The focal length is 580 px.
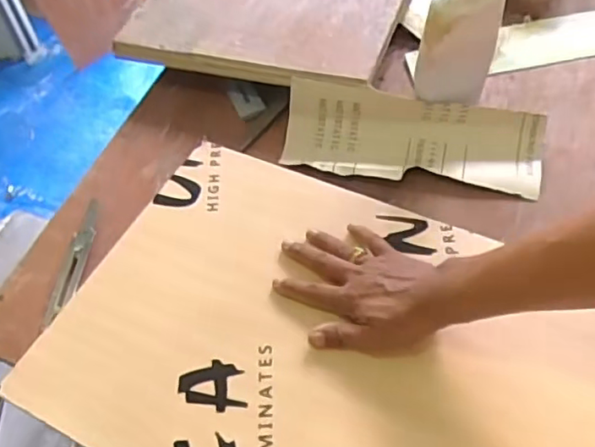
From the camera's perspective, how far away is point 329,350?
55.5 cm

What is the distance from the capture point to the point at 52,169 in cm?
183.9

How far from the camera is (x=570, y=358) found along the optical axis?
1.793 feet

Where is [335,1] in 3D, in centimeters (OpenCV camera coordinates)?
(5.3, -30.3, 80.0)

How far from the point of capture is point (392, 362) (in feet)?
1.792

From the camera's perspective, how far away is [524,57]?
78.7 cm

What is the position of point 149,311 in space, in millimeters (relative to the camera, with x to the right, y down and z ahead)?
(-150, 89, 593)

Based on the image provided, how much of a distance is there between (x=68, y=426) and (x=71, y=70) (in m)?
1.757

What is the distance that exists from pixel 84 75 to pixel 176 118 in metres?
1.350

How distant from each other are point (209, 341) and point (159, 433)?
0.312 ft

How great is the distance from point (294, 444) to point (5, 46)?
2.118m

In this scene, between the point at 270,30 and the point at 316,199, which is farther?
the point at 270,30

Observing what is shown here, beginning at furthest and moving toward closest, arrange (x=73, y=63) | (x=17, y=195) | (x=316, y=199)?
(x=73, y=63) > (x=17, y=195) > (x=316, y=199)

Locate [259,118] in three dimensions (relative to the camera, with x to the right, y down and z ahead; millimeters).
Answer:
(-51, -140, 786)

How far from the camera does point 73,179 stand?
5.994ft

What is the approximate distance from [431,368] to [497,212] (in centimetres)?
21.6

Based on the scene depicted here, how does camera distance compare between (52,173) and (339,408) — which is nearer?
(339,408)

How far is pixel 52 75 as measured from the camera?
2040 mm

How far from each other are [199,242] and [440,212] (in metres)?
0.271

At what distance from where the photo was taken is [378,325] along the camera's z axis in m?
0.531

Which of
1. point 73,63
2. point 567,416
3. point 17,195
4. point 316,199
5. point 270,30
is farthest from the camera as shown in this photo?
point 73,63

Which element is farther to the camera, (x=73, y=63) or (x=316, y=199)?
(x=73, y=63)

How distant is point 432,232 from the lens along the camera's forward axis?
633 mm
